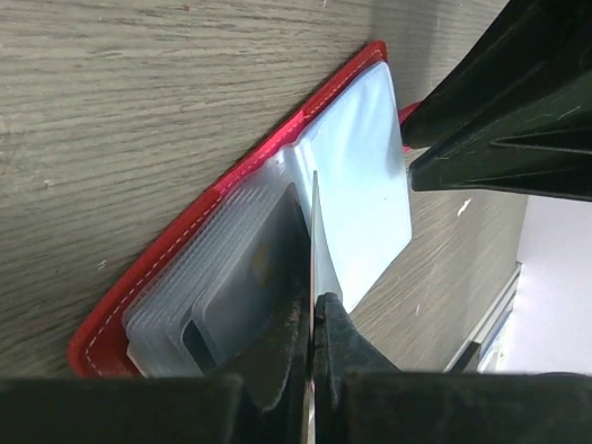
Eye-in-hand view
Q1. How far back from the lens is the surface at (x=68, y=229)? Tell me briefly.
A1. In camera coordinates, the surface at (x=68, y=229) has a depth of 10.6 cm.

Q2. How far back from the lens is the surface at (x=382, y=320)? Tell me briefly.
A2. In camera coordinates, the surface at (x=382, y=320) has a depth of 27.1 cm.

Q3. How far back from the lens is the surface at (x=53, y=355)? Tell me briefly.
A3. In camera coordinates, the surface at (x=53, y=355) has a depth of 10.9 cm.

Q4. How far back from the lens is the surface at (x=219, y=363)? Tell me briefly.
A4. In camera coordinates, the surface at (x=219, y=363) has a depth of 12.3 cm.

